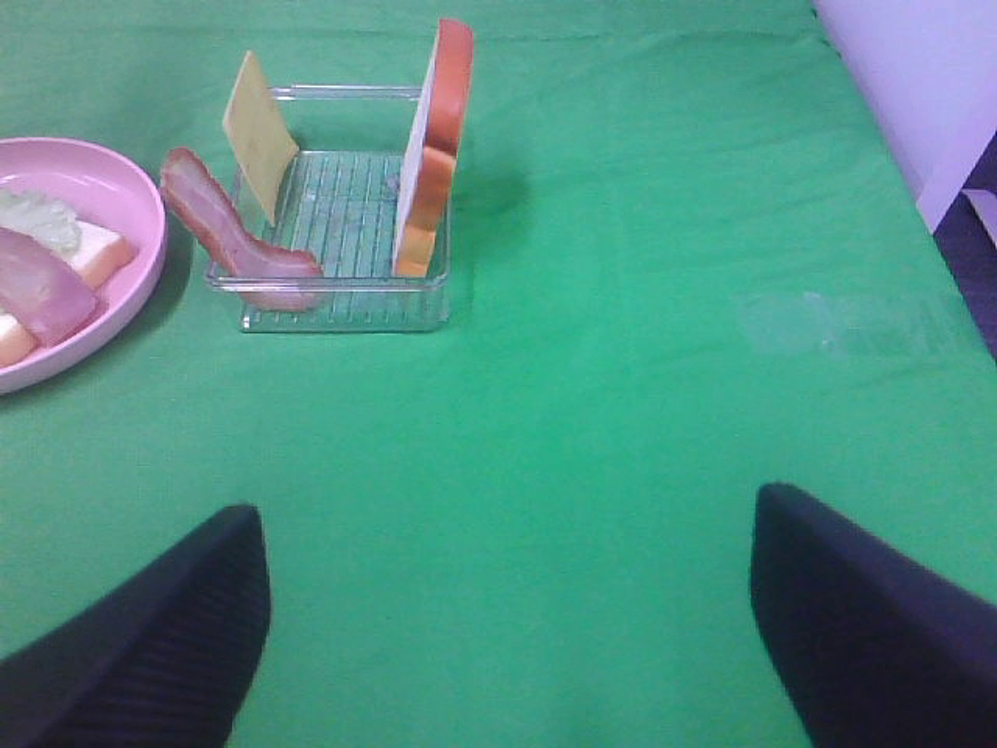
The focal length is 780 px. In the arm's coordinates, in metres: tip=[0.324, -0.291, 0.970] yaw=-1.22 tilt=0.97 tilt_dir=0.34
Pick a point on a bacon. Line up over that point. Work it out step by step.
Bacon: at (42, 292)
Where the gripper would land: below the picture
Gap right in the picture ≈ -0.242 m
Gap up in the picture ≈ 0.232 m
Picture right, in the arm's axes = (cos(yaw), sin(yaw)) = (cos(-1.22), sin(-1.22)) = (0.344, -0.939)
Picture up, in the arm's axes = (-sin(yaw), cos(yaw)) = (0.939, 0.344)
Move = gap right × picture right + gap up × picture up = -0.242 × (0.344, -0.939) + 0.232 × (0.939, 0.344) = (0.135, 0.307) m
New position = tip + move = (0.324, -0.291) + (0.135, 0.307) = (0.459, 0.016) m
Length of the move = √(0.135² + 0.307²) = 0.335 m
Lined up already (within 0.02 m)? 0.335 ≥ 0.02, so no
